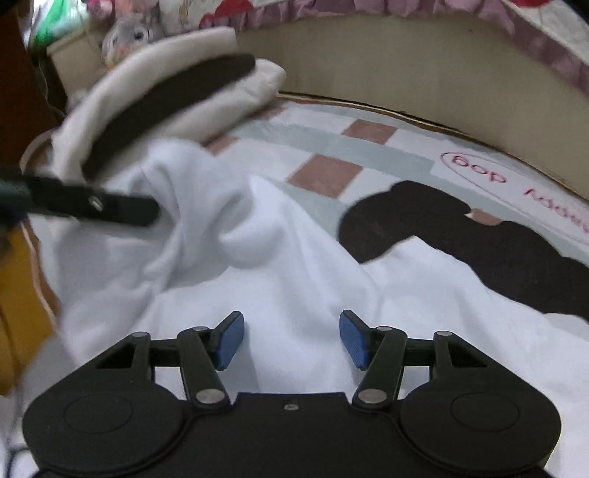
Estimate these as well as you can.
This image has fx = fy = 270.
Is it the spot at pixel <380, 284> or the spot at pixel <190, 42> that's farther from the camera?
the spot at pixel <190, 42>

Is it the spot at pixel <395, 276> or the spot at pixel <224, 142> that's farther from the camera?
the spot at pixel <224, 142>

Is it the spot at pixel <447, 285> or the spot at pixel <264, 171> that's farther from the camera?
the spot at pixel <264, 171>

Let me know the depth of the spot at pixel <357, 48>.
351 mm

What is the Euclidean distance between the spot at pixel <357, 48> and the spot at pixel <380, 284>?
396 mm

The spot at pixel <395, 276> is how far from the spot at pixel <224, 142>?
333 mm

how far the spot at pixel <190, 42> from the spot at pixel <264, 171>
242 mm

